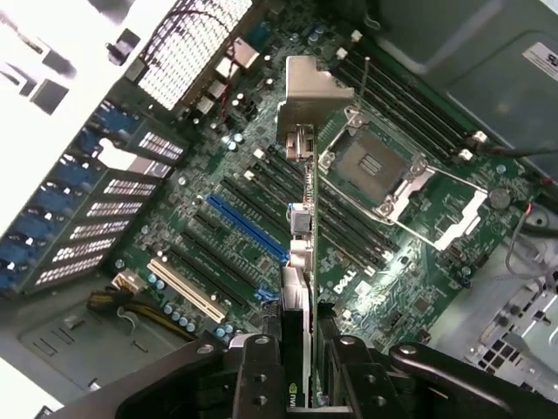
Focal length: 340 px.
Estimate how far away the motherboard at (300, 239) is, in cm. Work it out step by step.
Physical size ~ 30.4 cm
Endpoints: (224, 341), (419, 81)
Size in pixels = sqrt((419 - 224)**2 + (341 - 81)**2) = 325 px
Distance = focal length * physical size / size in pixels = 340 * 30.4 / 325 = 31.8 cm
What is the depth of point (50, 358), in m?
0.208
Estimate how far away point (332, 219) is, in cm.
32.2
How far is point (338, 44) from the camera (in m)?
0.318
